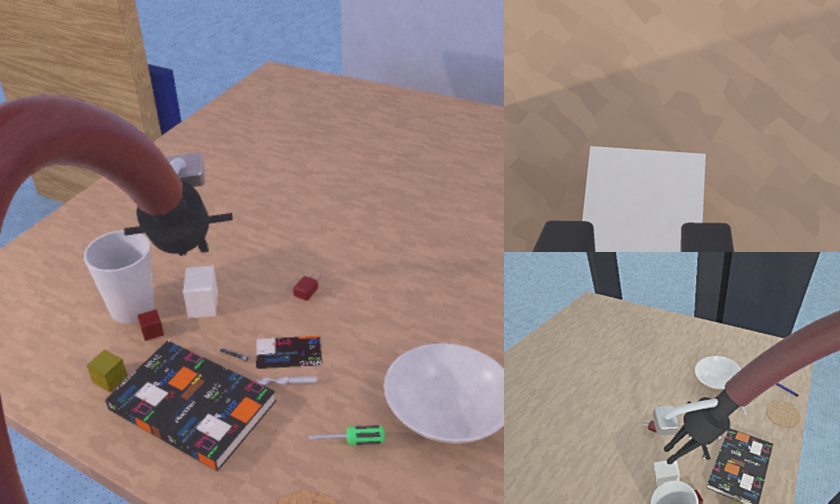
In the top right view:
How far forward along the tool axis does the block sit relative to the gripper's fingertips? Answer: around 49 millimeters
